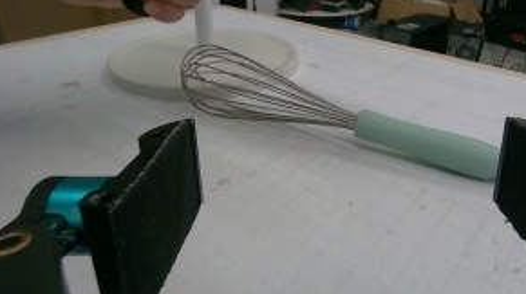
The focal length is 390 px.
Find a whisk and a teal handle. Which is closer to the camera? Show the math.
Whisk: at (235, 89), depth: about 37.5 cm
Teal handle: at (452, 150), depth: about 26.3 cm
Comparison: 26.3 < 37.5
Closer: teal handle
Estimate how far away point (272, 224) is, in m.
0.22
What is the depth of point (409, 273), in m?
0.20
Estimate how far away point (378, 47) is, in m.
0.52
